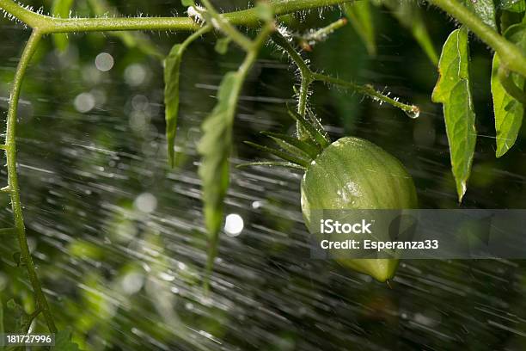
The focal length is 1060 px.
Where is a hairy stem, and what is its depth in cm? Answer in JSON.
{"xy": [13, 178], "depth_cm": 47.3}
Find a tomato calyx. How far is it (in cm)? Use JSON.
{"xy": [294, 144], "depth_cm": 47.5}
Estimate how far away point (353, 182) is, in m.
0.45
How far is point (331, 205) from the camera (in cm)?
45.2
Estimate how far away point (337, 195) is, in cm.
45.2
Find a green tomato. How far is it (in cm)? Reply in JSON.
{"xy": [357, 190], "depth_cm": 44.9}
